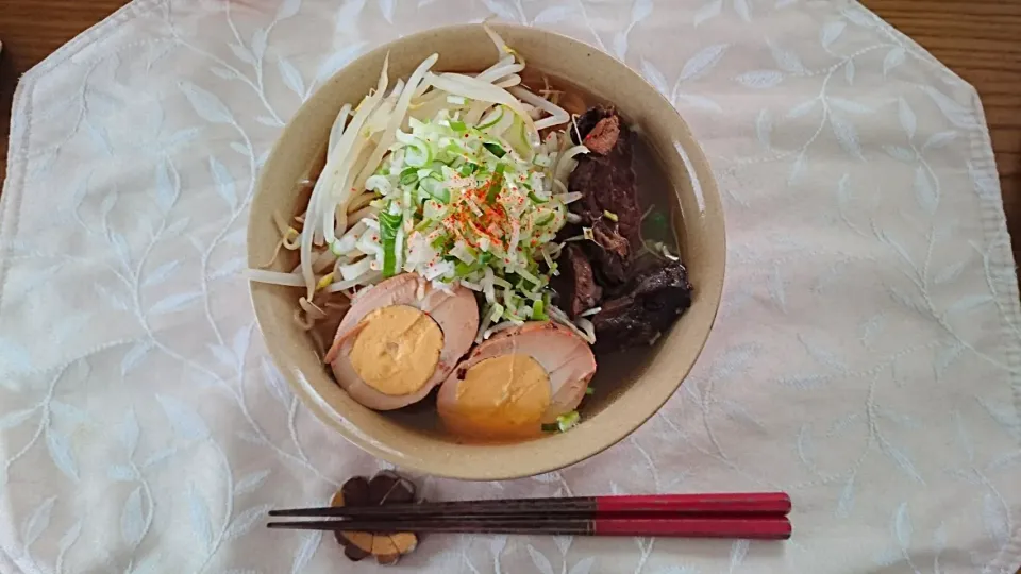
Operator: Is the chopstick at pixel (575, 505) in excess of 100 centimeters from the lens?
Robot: No.
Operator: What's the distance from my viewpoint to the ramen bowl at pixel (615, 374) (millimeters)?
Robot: 491 millimeters.
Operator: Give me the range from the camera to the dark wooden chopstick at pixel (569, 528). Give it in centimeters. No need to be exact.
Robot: 48 centimeters.
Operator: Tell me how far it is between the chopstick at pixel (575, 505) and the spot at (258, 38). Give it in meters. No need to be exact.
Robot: 0.27 meters.
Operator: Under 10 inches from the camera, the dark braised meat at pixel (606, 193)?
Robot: No.
